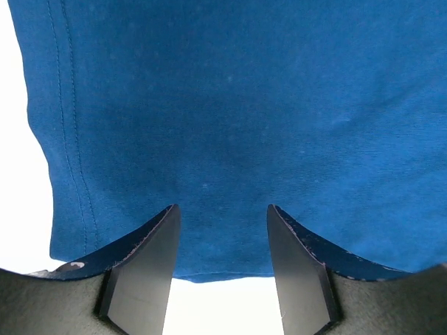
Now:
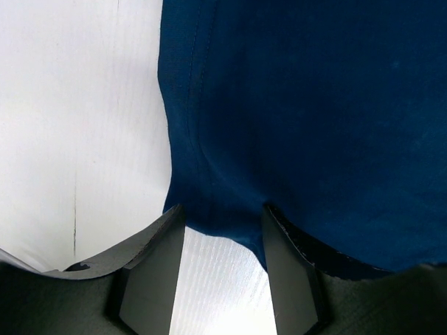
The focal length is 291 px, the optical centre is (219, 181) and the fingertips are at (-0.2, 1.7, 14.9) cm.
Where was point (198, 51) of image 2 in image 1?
[65, 95]
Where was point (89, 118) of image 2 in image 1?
out of view
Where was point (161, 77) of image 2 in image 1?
[33, 124]
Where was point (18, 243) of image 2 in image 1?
out of view
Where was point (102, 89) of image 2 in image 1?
out of view
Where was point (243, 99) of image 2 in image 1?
[119, 133]
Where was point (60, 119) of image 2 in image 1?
out of view
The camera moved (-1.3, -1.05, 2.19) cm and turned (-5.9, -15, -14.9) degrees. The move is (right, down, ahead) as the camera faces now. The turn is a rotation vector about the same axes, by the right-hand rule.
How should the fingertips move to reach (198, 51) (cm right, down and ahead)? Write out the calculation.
Match in image 1: (65, 95)
Lens distortion: small
With the camera's turn undone = (65, 95) rotated by (5.9, 15, 14.9) degrees = (176, 44)
Disparity in x = 176 − 198 = -22 px
Pixels from centre = 176 − 219 = -43 px
Depth = (focal length × move right − pixels from centre × move ahead) ÷ disparity = (291 × (-1.3) − (-43) × 2.19) ÷ (-22) = (-378.3 − (-94.17)) ÷ (-22) = -284.13 ÷ (-22) = 12.9 cm
Right of the camera = (x − centre x) × depth ÷ focal length = (198 − 219) × 12.9 ÷ 291 = -0.9 cm
Down from the camera = (y − centre y) × depth ÷ focal length = (51 − 181) × 12.9 ÷ 291 = -5.8 cm
Offset = (right, down, depth) − fingertips = (-0.9, -5.8, 12.9) − (-0.2, 1.7, 14.9) = (-0.7, -7.5, -2.0) cm
Between the fingers? no
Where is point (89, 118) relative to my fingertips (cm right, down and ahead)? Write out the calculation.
Match in image 1: out of view, so can't triangulate
Estimated depth ≈ 17.4 cm
Right of the camera = (x − centre x) × depth ÷ focal length = (89 − 219) × 17.4 ÷ 291 = -7.8 cm
Down from the camera = (y − centre y) × depth ÷ focal length = (118 − 181) × 17.4 ÷ 291 = -3.8 cm
Offset = (right, down, depth) − fingertips = (-7.8, -3.8, 17.4) − (-0.2, 1.7, 14.9) = (-7.6, -5.5, 2.5) cm
Between the fingers? no
